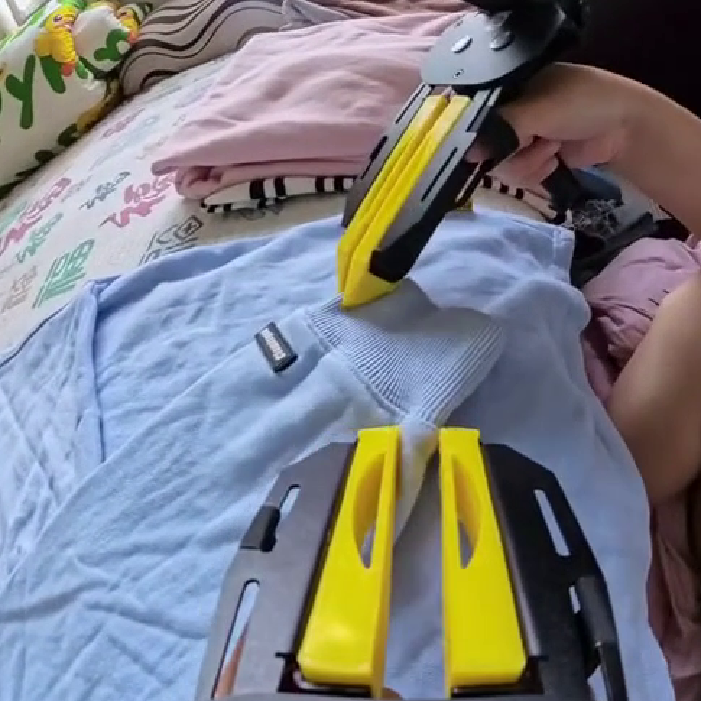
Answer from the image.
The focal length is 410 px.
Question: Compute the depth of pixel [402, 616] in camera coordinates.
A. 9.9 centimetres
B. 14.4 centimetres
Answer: B. 14.4 centimetres

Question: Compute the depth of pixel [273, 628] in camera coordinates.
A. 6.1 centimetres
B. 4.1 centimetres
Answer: A. 6.1 centimetres

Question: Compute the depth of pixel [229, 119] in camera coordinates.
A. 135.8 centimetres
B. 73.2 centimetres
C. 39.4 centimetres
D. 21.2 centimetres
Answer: C. 39.4 centimetres

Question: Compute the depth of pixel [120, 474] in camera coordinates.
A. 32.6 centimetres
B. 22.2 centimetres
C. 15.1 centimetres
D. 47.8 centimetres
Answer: B. 22.2 centimetres

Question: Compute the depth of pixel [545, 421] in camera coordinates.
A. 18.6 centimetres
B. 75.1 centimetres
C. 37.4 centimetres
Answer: A. 18.6 centimetres

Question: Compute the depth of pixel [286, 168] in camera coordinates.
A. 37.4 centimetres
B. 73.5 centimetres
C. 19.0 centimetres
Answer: A. 37.4 centimetres

